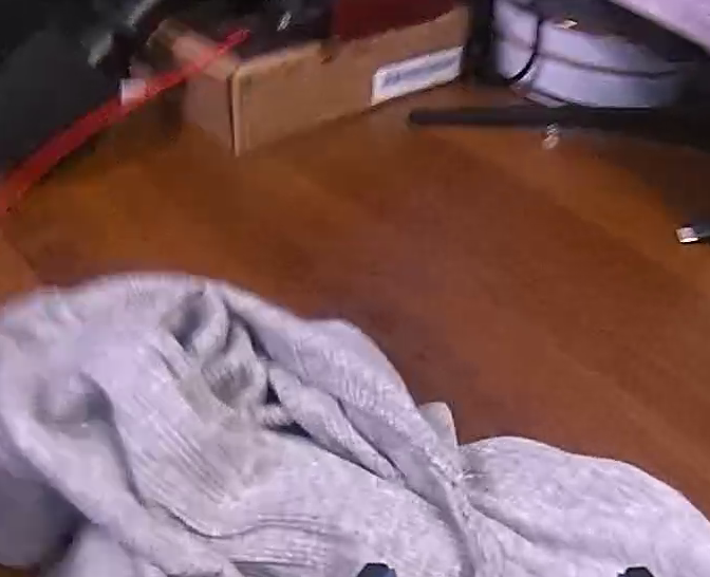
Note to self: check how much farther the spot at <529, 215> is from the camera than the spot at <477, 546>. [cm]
19.2
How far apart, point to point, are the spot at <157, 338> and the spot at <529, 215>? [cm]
21.1
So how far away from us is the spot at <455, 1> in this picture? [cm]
43.7
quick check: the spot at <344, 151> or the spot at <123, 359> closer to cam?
spot at <123, 359>
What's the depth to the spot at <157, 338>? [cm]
21.9
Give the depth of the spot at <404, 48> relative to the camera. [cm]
43.5
